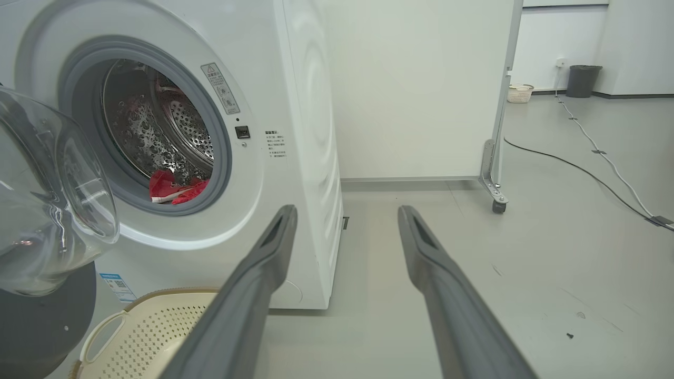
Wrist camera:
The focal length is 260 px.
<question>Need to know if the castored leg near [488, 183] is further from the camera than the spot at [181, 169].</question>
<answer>yep</answer>
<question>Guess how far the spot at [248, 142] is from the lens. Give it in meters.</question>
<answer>0.449</answer>
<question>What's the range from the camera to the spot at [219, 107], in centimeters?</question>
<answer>42.4</answer>
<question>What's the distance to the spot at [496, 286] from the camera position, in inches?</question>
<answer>26.9</answer>
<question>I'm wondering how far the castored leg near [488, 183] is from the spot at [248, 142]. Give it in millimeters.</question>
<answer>963</answer>
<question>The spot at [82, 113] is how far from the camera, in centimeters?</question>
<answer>46.9</answer>
